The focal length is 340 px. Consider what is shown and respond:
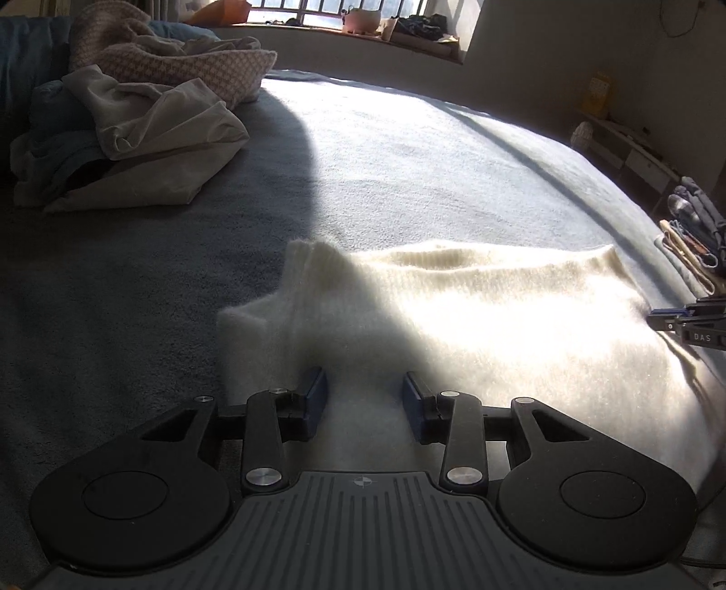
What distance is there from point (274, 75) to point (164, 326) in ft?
2.739

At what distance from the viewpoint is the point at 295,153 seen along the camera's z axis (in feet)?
1.260

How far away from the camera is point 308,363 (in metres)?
0.155

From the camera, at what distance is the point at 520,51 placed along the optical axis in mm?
1254

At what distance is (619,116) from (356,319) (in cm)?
212.3

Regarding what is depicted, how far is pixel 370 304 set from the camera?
7.64 inches

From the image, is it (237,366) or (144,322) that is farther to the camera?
(144,322)

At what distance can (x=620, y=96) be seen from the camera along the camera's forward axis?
1.240 m

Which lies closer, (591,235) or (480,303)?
(480,303)

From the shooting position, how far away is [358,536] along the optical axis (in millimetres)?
46

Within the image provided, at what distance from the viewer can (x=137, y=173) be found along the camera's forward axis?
10.02 inches

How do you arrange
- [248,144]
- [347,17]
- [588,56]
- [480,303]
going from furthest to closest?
[347,17]
[588,56]
[248,144]
[480,303]

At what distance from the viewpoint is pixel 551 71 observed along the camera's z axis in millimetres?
1296

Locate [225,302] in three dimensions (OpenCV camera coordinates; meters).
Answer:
(-0.092, 0.001, 0.206)

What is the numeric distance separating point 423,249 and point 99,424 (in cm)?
24.9

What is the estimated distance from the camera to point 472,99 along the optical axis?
4.802 feet

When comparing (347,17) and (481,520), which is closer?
(481,520)

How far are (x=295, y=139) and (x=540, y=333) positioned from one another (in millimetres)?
388

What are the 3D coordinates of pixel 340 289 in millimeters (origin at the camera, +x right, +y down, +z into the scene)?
(-15, -6, 194)

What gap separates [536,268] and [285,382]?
0.238 meters

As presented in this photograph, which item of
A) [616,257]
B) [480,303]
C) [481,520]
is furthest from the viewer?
[616,257]

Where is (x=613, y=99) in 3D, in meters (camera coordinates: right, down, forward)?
(1.351, -1.108, 1.247)

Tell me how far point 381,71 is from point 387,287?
1.585 metres
